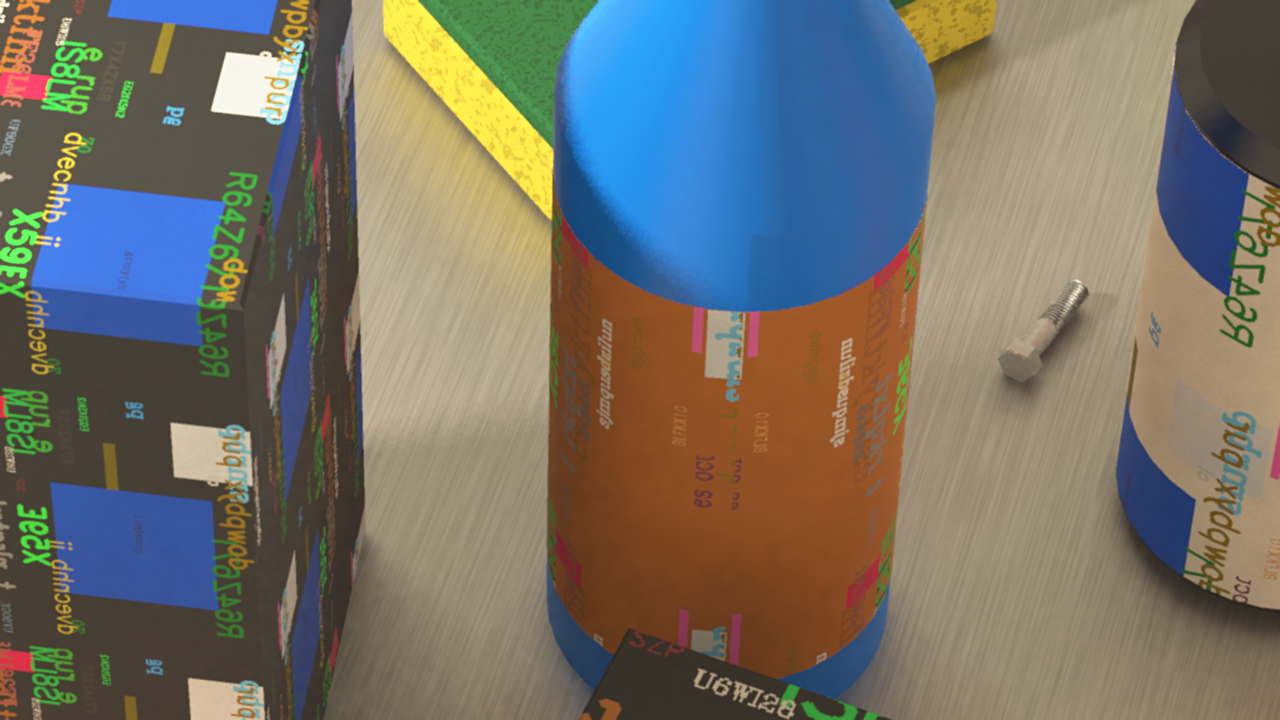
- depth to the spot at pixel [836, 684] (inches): 38.1
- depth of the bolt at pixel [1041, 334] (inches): 40.3
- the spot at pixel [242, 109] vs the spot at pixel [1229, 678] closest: spot at pixel [242, 109]
